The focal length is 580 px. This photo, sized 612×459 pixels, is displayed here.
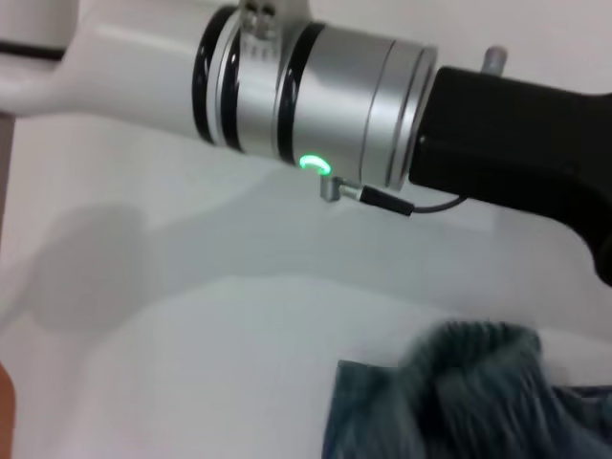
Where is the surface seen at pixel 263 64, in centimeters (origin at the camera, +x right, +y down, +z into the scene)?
(-1.6, -5.6, 19.4)

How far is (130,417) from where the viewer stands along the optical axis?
0.338 meters

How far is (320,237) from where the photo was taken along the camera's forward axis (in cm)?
37.5

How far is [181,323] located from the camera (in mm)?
363

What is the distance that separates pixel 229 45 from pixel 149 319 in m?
0.222

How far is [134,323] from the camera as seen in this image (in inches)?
14.51

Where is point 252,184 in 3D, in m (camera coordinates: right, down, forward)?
(-0.042, -0.033, 0.405)

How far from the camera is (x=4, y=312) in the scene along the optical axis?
0.393m

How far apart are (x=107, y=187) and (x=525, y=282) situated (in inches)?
11.56

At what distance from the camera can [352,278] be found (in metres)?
0.358

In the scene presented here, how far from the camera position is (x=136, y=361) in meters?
0.354

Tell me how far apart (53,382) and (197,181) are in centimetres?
16.0

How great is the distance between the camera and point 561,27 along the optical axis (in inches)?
15.03

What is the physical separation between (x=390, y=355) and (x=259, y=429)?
84 millimetres

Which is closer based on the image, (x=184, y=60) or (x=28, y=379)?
(x=184, y=60)

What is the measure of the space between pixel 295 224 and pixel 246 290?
0.180ft

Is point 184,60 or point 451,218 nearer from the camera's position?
point 184,60

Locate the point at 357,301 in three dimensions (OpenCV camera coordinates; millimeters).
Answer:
(27, 43, 350)

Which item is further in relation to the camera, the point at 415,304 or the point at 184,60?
the point at 415,304

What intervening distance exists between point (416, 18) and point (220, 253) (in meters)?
0.210

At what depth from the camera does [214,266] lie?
379 millimetres
